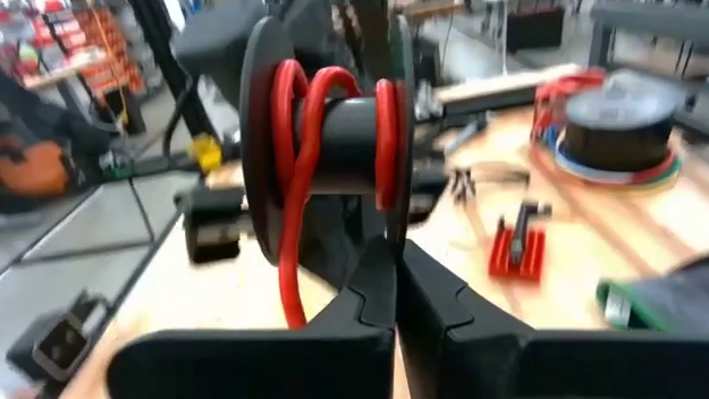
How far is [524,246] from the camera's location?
34.6cm

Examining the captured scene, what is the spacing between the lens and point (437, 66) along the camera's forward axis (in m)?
2.63

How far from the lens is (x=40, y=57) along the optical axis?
2.93m

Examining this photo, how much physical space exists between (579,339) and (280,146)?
0.269 ft

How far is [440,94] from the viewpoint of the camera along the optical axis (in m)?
0.78

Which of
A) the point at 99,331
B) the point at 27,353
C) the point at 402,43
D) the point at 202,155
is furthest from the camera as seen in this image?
the point at 202,155

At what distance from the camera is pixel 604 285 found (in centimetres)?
28.3

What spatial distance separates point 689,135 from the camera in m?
0.47

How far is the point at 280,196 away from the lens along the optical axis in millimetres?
105

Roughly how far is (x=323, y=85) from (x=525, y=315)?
28.2 centimetres

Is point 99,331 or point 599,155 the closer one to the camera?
point 99,331

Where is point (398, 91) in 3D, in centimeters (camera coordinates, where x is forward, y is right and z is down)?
(9.5, 1.2, -2.8)

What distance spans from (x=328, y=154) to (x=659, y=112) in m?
0.45

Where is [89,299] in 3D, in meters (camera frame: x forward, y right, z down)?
(0.389, -0.282, 0.107)

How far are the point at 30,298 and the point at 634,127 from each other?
2.37 m

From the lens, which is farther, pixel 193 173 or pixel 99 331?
pixel 193 173

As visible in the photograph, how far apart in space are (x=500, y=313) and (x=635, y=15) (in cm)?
200.1

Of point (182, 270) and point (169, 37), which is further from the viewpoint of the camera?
point (169, 37)

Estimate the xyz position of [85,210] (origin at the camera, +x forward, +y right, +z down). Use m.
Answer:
(2.479, -1.824, 0.073)

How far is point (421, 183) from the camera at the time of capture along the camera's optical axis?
260mm

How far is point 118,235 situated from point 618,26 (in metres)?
2.77

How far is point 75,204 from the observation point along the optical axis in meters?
2.59

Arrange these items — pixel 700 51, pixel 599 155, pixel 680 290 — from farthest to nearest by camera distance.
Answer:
pixel 700 51, pixel 599 155, pixel 680 290
